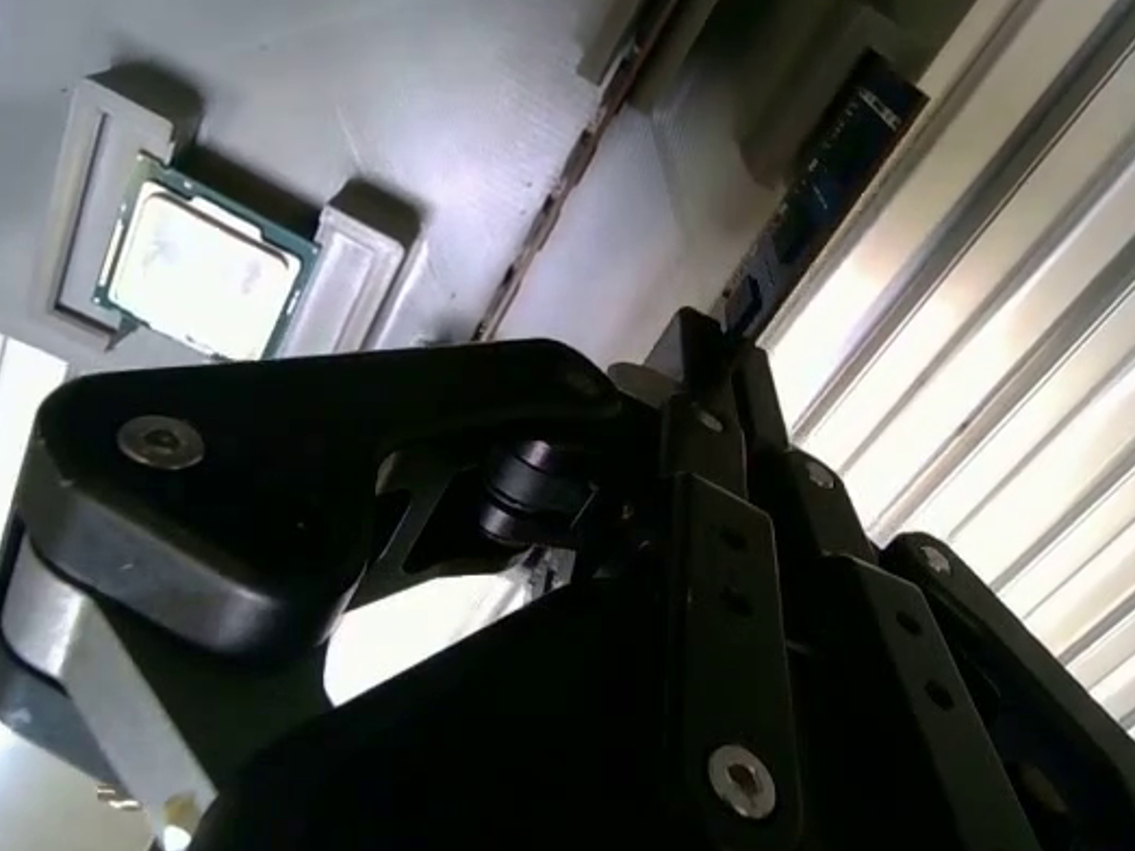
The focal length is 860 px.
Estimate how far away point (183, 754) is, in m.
0.062
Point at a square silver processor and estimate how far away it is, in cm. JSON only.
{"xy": [194, 274], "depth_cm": 17.4}
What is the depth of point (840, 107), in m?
0.151
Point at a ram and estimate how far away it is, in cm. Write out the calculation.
Location: (827, 166)
Endpoints: (723, 320), (897, 79)
Apparent size = √((897 − 723)² + (320 − 79)²) = 297 px
Physical size ≈ 4.9 cm
Depth = focal length × physical size ÷ apparent size = 860 × 4.9 ÷ 297 = 14.2 cm
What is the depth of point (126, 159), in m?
0.165
